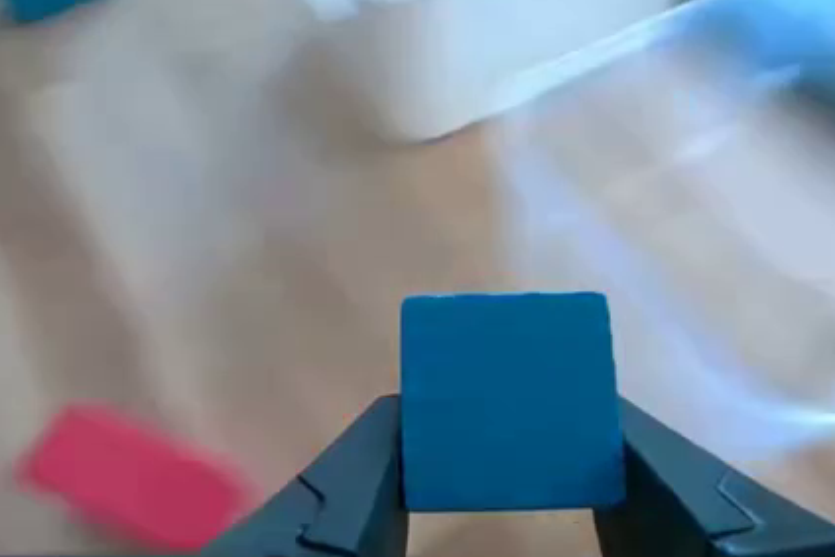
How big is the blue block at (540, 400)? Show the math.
Real size ≈ 2.9 cm
Edge pixels: (403, 404), (617, 399)
Apparent size = √((617 − 403)² + (404 − 399)²) = 214 px
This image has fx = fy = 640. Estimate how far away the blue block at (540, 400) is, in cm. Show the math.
Distance from the camera = focal length × real size ÷ apparent size = 640 × 2.9 ÷ 214 = 8.7 cm
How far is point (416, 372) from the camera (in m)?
0.089
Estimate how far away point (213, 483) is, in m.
0.199
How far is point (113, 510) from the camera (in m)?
0.190
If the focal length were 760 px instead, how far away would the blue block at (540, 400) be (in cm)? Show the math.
Distance from the camera = focal length × real size ÷ apparent size = 760 × 2.9 ÷ 214 = 10.3 cm
